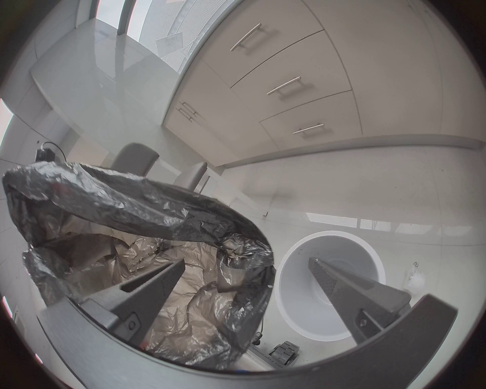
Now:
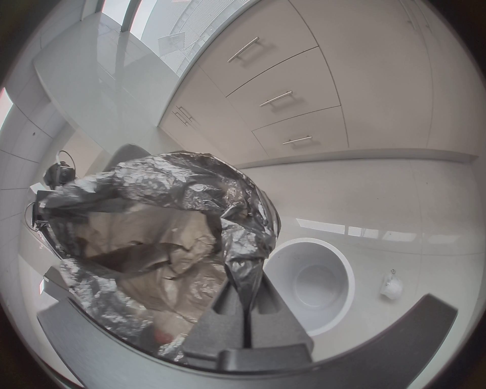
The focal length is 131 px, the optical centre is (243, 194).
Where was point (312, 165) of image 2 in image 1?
[324, 155]
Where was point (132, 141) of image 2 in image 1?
[137, 140]
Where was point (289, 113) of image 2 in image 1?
[298, 100]
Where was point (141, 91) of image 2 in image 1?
[143, 91]
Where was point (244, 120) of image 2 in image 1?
[250, 111]
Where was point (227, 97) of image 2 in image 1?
[232, 88]
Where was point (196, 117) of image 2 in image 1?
[201, 112]
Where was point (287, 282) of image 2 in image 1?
[305, 279]
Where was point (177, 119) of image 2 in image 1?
[181, 115]
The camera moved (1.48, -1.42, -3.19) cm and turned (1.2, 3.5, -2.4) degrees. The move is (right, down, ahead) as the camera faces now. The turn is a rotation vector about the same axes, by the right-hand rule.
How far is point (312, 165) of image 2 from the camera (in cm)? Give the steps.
In image 1: (324, 155)
Lens distortion: too large to triangulate
Depth by eye: about 71.6 cm
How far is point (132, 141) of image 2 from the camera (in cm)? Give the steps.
In image 1: (137, 140)
Lens distortion: too large to triangulate
Depth by eye: about 84.6 cm
